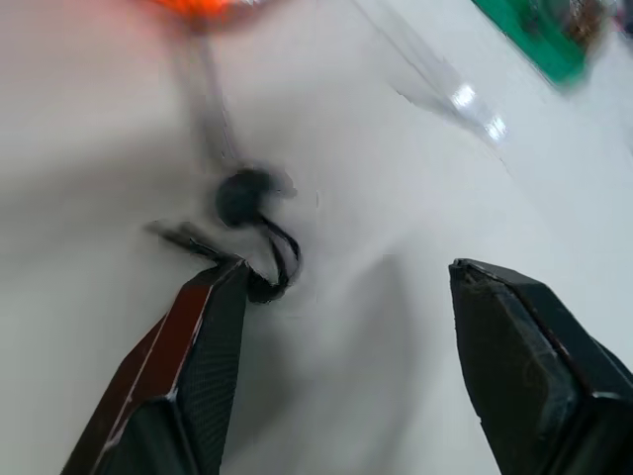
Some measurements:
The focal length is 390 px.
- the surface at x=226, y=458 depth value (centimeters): 8.3
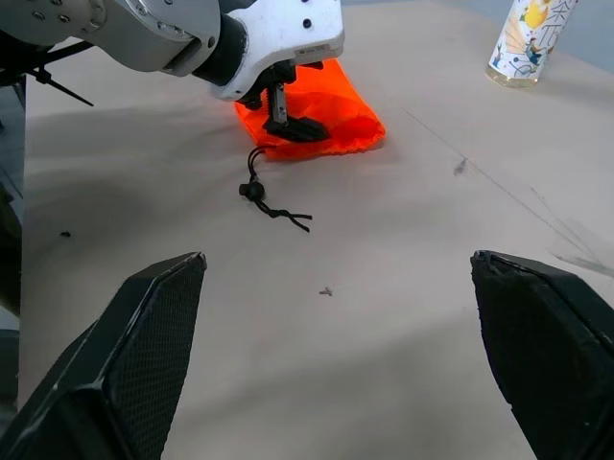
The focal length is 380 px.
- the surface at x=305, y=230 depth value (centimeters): 28.8
